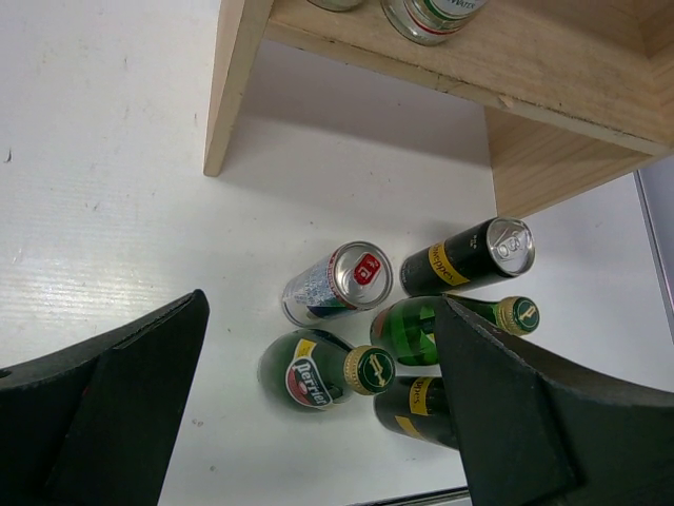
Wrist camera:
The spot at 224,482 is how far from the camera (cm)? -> 35.6 centimeters
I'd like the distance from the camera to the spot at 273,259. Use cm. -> 42.3 centimeters
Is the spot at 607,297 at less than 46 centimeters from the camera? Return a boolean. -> false
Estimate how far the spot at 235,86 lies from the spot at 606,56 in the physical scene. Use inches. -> 12.7 inches
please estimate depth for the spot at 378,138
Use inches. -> 20.2 inches
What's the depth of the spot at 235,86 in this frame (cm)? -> 27.4 centimeters
